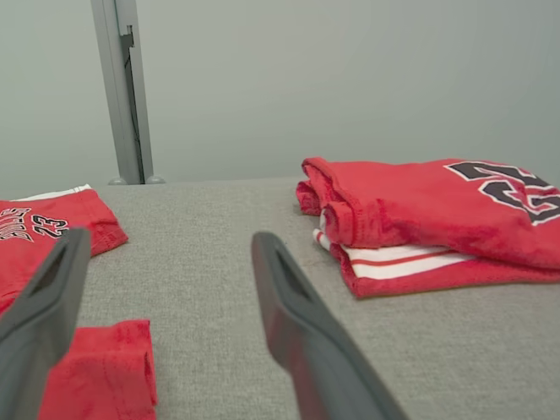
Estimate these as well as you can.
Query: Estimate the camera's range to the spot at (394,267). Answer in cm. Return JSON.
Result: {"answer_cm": 30.2}
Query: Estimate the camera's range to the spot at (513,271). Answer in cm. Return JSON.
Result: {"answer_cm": 32.2}
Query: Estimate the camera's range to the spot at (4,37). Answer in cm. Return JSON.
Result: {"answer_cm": 58.8}
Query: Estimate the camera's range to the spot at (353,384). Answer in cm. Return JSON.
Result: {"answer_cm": 7.3}
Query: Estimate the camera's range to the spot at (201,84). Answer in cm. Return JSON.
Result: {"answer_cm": 68.4}
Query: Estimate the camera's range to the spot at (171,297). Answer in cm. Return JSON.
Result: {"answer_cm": 26.9}
